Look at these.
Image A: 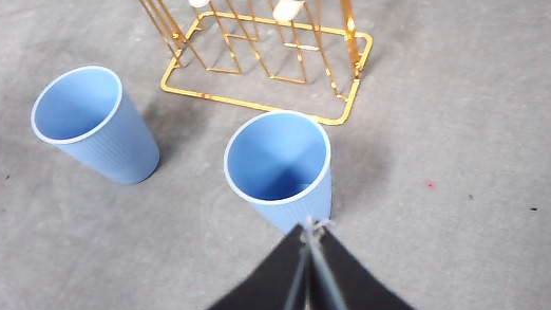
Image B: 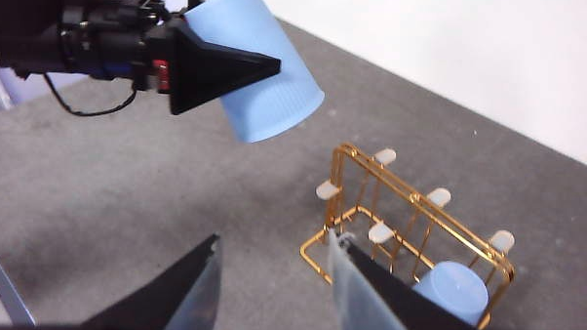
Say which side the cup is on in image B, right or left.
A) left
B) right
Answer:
B
